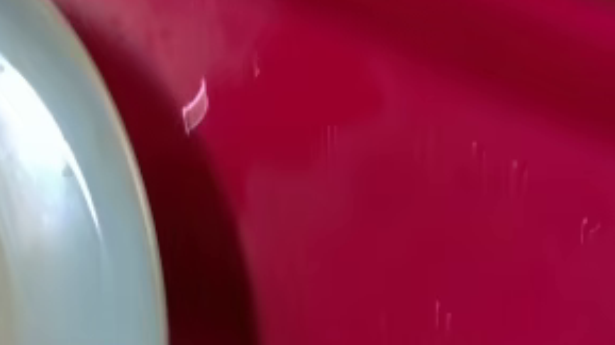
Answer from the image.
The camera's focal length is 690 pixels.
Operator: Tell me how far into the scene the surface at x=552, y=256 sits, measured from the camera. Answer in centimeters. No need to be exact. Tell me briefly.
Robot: I'd say 12 cm.
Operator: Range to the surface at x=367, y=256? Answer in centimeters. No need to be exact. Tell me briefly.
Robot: I'd estimate 12 cm.
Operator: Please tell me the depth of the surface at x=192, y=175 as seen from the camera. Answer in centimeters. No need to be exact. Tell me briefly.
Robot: About 13 cm.
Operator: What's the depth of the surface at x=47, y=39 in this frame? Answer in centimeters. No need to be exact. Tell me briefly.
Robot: Maybe 12 cm.
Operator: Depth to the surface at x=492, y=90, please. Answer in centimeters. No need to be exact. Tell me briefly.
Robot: That's 12 cm.
